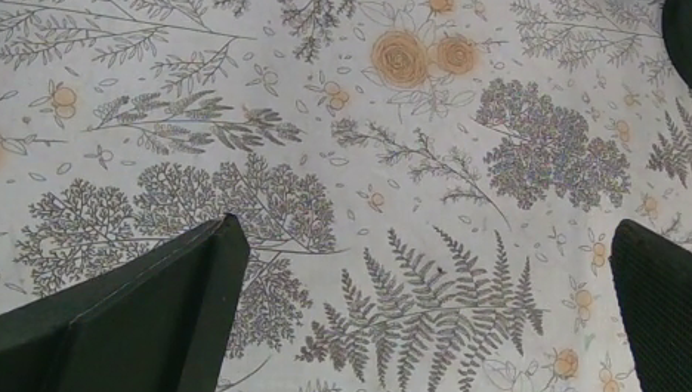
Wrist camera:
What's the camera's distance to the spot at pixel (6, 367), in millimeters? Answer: Looks like 75 millimeters.
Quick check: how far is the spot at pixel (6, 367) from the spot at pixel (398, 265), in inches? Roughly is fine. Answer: They're about 12 inches apart.
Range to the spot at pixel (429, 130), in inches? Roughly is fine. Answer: I'd say 16 inches.
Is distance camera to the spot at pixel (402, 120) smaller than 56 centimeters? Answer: yes
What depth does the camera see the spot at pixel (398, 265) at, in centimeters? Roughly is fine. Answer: It's 38 centimeters away.
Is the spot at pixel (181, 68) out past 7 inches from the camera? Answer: yes
